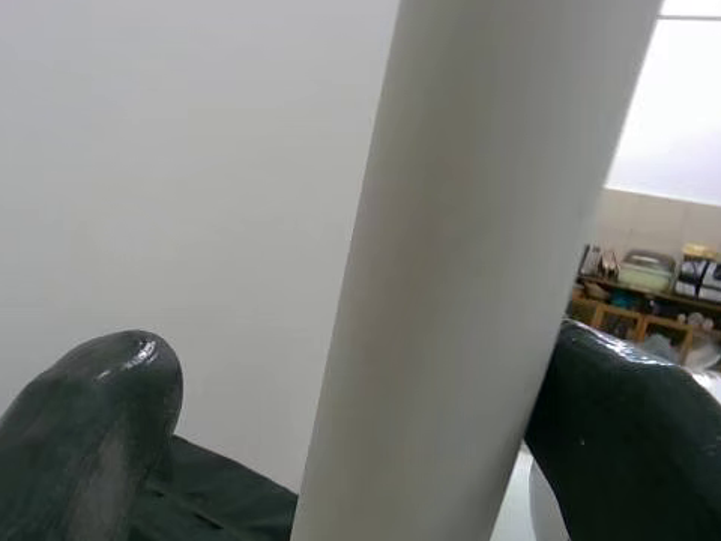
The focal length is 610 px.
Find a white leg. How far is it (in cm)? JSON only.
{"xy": [515, 57], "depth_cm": 6.5}
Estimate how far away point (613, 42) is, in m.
0.07
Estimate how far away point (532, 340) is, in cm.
7.5
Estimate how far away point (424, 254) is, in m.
0.07
